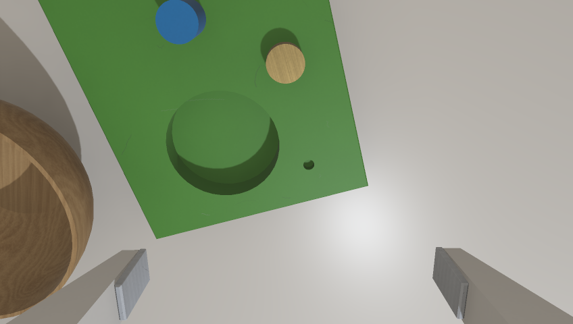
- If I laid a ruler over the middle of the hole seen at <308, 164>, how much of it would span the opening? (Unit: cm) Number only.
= 0.5
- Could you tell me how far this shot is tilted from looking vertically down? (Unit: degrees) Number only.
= 25
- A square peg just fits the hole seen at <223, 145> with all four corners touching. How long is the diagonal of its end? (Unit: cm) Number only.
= 5.3
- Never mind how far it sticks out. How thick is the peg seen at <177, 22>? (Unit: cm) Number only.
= 1.6
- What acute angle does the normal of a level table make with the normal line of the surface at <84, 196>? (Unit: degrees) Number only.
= 83
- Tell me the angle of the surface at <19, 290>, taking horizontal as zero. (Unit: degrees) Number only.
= 81
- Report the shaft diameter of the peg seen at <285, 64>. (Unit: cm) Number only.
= 1.7
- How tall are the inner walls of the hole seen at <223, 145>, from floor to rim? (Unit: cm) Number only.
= 1.3
